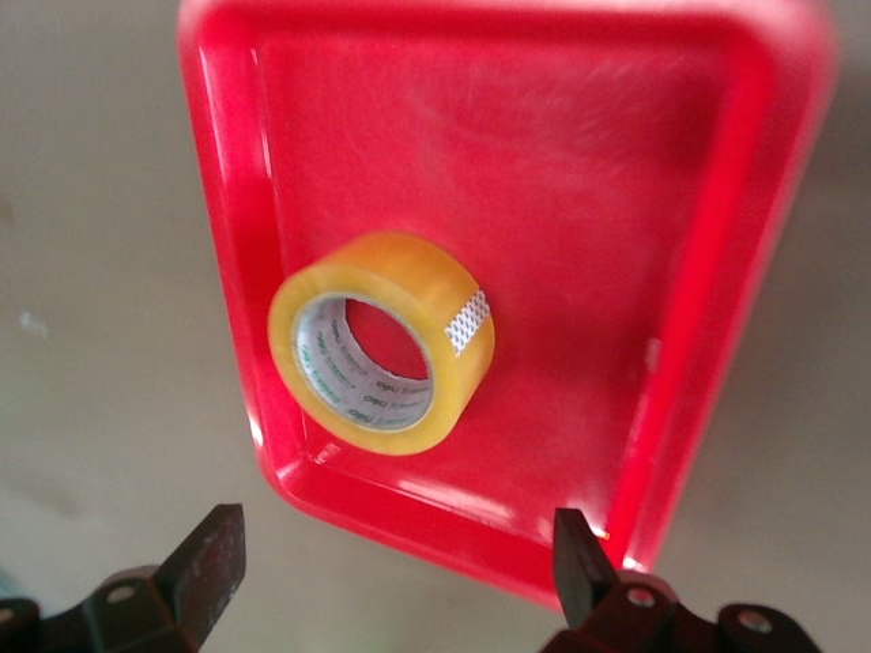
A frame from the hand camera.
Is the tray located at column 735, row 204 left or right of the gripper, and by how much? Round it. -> Approximately 12 cm to the right.
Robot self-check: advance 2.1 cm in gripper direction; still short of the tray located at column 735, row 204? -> Yes.
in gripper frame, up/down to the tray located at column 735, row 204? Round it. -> Roughly 10 cm up.
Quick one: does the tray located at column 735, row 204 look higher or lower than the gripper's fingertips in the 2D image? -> The tray located at column 735, row 204 is higher in the 2D image.
